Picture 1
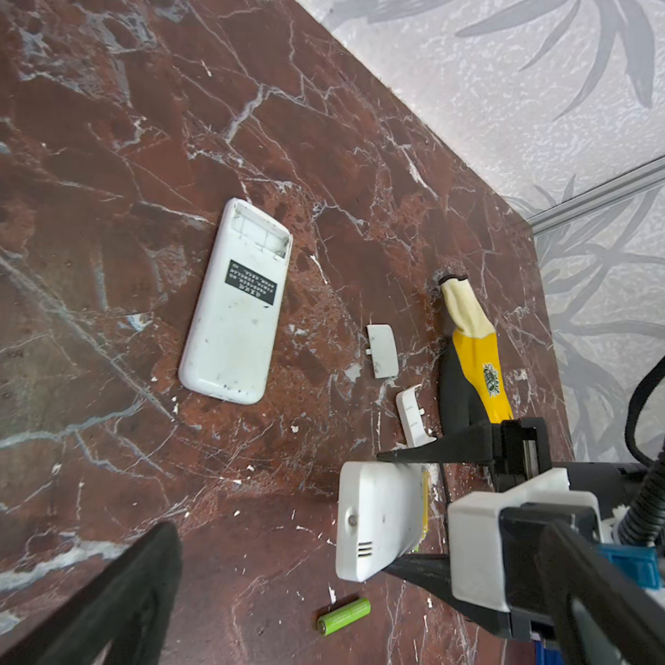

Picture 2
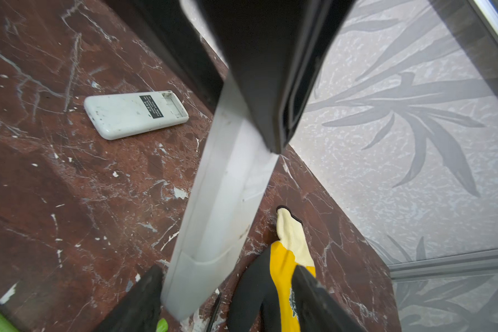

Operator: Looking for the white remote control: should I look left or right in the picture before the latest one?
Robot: Left
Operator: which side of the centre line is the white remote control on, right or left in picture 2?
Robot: Left
